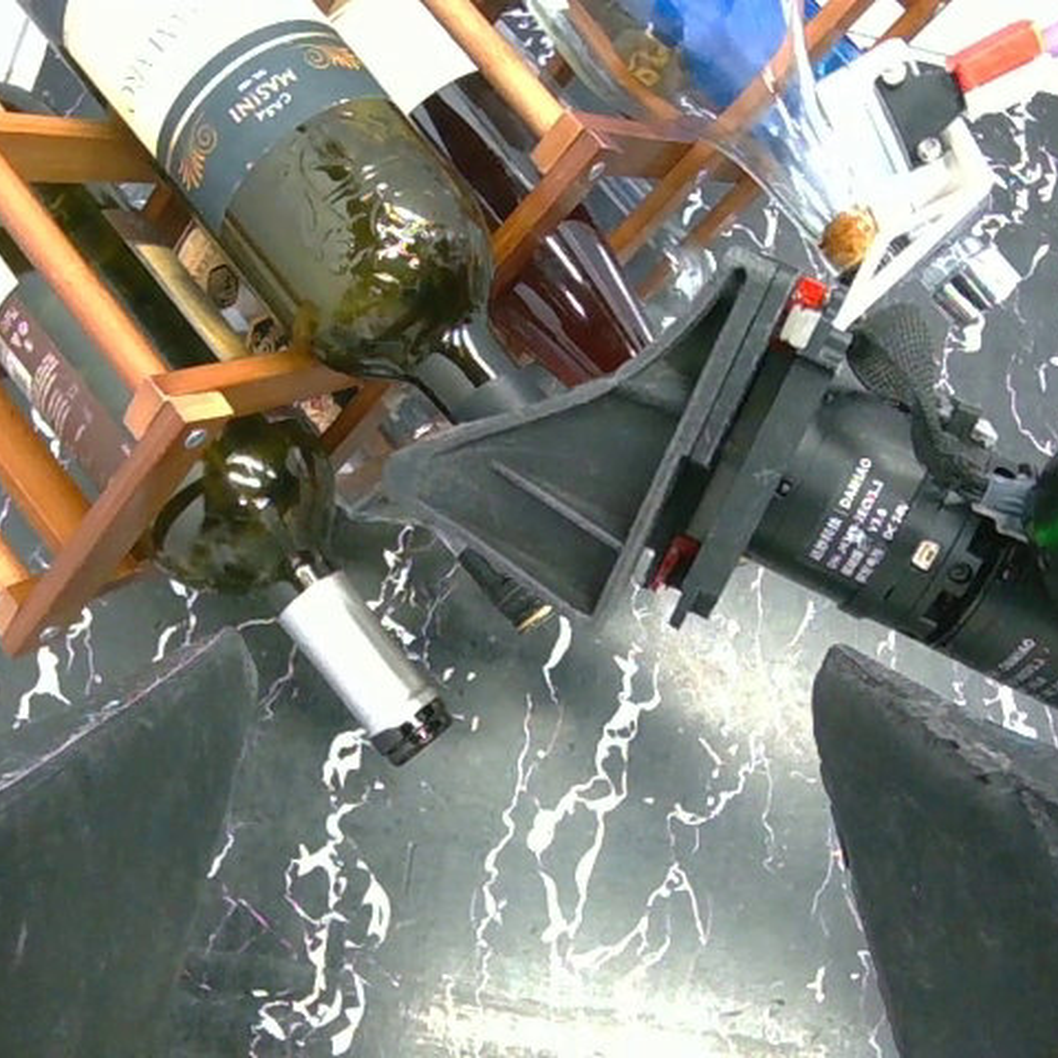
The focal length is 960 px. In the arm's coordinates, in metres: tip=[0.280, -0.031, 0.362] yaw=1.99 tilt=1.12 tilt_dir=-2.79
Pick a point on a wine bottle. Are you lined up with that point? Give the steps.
Wine bottle: pixel (243, 523)
Going straight down, the gripper lands at: (453, 720)
Gap right in the image ~ -0.075 m
Gap up in the image ~ 0.065 m
Image right, in the arm's axes = (cos(yaw), sin(yaw)) = (cos(1.99), sin(1.99)) = (-0.407, 0.913)
Image up, in the arm's axes = (-sin(yaw), cos(yaw)) = (-0.913, -0.407)
Move = gap right * image right + gap up * image up = -0.075 * (-0.407, 0.913) + 0.065 * (-0.913, -0.407) = (-0.029, -0.095) m
Goal = tip + move = (0.280, -0.031) + (-0.029, -0.095) = (0.251, -0.126) m
Length of the move = sqrt((-0.029)**2 + (-0.095)**2) = 0.099 m
Lined up (within 0.02 m)? 0.099 >= 0.02, so no
